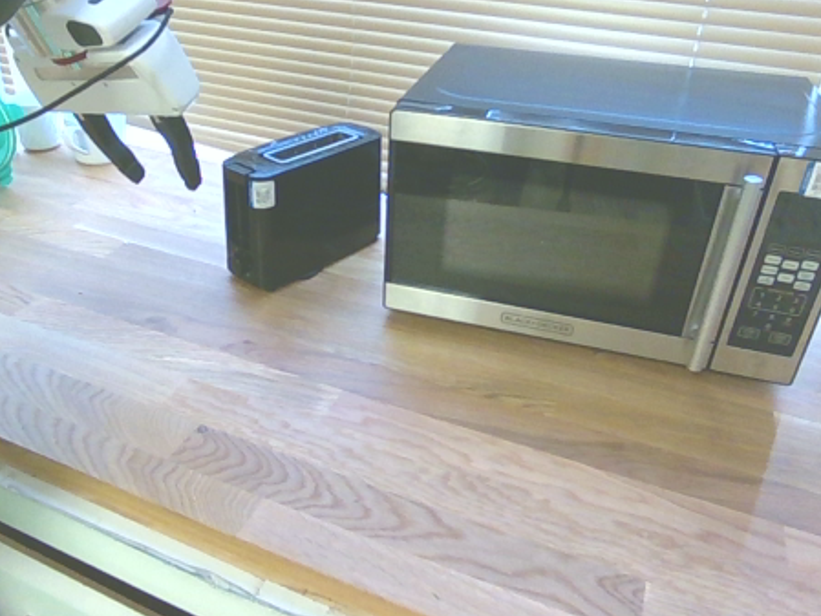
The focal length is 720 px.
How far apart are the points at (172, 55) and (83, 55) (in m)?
0.082
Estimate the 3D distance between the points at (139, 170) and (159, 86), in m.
0.182
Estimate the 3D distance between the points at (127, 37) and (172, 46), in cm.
3.8
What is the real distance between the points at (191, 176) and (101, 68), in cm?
13.0
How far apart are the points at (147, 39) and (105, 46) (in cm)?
3.5
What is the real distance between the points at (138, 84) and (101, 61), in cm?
4.0
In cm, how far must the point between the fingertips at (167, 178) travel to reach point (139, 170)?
4.0
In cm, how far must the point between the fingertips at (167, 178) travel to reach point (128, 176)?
4.5
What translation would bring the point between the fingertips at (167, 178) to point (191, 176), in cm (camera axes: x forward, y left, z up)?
-4.0, -3.4, -0.3
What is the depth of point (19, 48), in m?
0.672
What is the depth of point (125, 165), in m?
0.756
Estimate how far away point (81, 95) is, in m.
0.682
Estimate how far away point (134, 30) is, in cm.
59.9
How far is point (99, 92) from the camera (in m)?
0.664
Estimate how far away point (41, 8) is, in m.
0.584
